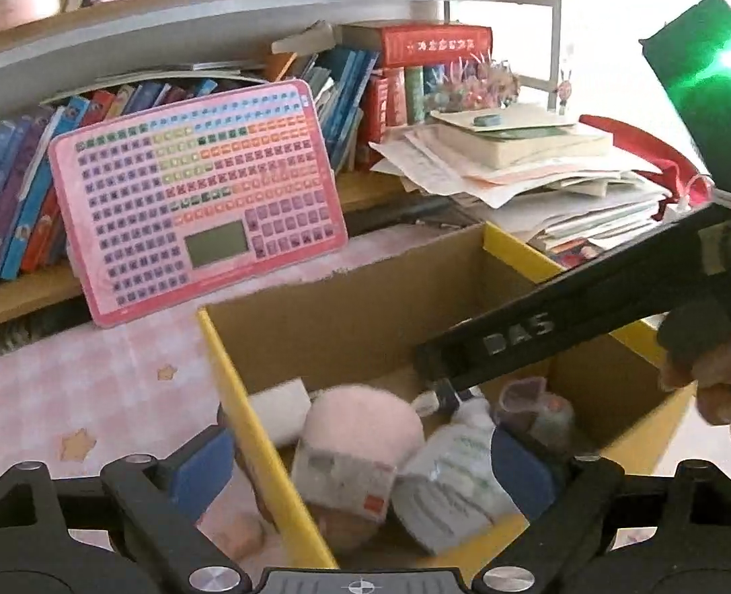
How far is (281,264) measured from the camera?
1.892ft

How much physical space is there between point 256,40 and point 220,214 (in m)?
0.320

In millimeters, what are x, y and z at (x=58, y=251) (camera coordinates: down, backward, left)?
(-57, -525, 371)

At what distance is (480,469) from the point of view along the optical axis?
240 millimetres

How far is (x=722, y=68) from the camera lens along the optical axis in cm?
9.4

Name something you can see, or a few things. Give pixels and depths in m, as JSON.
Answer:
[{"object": "peach block", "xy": [242, 533], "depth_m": 0.293}]

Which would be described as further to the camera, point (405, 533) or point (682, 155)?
point (682, 155)

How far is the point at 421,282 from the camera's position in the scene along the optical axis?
385 mm

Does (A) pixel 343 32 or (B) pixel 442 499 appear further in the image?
(A) pixel 343 32

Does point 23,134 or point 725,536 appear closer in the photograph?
point 725,536

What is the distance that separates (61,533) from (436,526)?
0.666 feet

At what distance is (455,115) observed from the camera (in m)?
0.670

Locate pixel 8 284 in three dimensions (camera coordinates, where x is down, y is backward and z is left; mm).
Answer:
(-19, -503, 439)

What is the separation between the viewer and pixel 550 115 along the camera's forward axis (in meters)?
0.659

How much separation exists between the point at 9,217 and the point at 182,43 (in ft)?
1.122

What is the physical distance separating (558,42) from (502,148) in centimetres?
28.3

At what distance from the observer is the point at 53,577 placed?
0.170 feet

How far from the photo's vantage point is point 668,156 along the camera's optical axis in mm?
922
